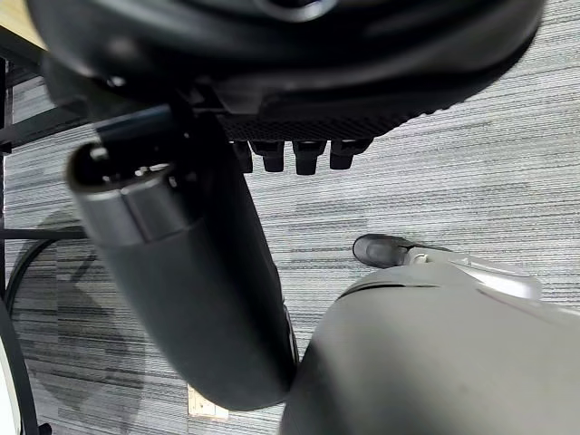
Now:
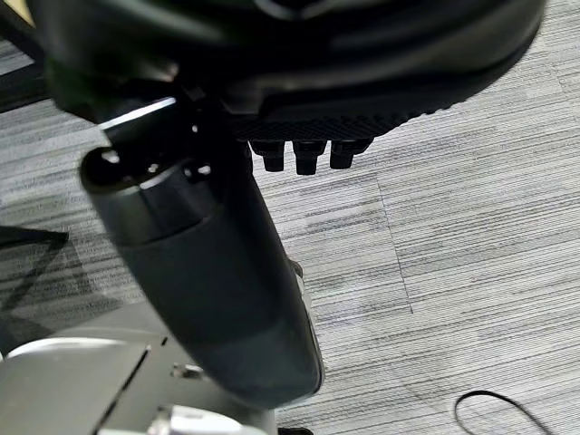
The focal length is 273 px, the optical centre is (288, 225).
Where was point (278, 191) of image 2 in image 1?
hidden
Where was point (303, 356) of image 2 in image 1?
on the gripper
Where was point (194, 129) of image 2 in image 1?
on the gripper
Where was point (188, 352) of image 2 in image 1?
on the gripper
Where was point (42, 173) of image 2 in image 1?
hidden
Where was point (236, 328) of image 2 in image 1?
on the gripper
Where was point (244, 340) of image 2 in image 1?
on the gripper
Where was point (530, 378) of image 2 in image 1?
out of view
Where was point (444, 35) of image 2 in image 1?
on the gripper
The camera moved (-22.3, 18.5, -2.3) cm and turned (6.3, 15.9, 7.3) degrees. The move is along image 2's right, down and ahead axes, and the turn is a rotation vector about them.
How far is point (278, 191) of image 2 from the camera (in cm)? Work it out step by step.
Same point in image 1: hidden, so can't triangulate
Depth by eye ≈ 65.5 cm
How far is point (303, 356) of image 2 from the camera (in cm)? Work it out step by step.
Same point in image 1: it moves with the camera, so can't triangulate
Depth by eye ≈ 9.2 cm
